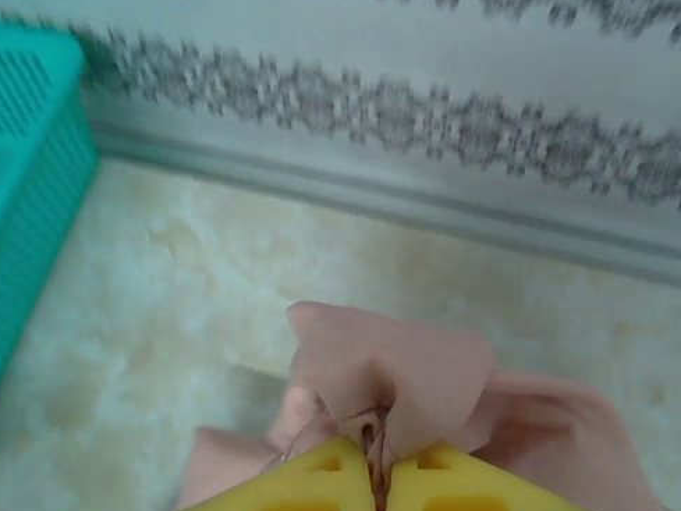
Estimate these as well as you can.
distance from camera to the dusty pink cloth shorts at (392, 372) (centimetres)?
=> 8.5 cm
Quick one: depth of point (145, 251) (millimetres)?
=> 440 mm
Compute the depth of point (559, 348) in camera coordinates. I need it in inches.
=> 14.5 in
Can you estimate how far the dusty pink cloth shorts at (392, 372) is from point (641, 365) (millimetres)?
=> 339 mm
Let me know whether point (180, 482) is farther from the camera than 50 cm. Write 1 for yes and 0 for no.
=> 0
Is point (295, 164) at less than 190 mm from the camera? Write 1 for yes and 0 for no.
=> 0
